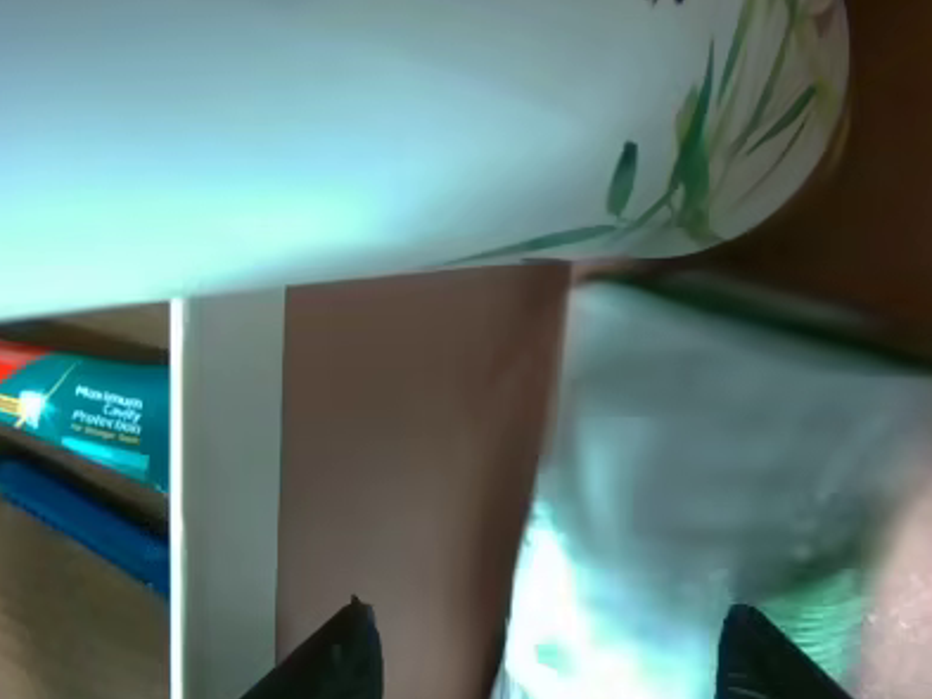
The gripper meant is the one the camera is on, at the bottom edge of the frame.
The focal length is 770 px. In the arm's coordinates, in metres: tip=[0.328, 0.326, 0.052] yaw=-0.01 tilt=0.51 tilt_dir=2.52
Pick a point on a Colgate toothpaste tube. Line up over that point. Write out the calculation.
Colgate toothpaste tube: pixel (86, 401)
Where the gripper would land: (674, 532)
Offset right in the image ≈ -0.154 m
Offset up in the image ≈ 0.014 m
Image right, in the arm's axes = (cos(yaw), sin(yaw)) = (cos(-0.01), sin(-0.01)) = (1.000, -0.010)
Image up, in the arm's axes = (-sin(yaw), cos(yaw)) = (0.010, 1.000)
Move = offset right · image right + offset up · image up = -0.154 · (1.000, -0.010) + 0.014 · (0.010, 1.000) = (-0.154, 0.016) m
Goal = tip + move = (0.328, 0.326) + (-0.154, 0.016) = (0.174, 0.342) m
Length of the move = √((-0.154)² + 0.016²) = 0.155 m
Lined up before the move (within 0.02 m)? 0.155 ≥ 0.02, so no
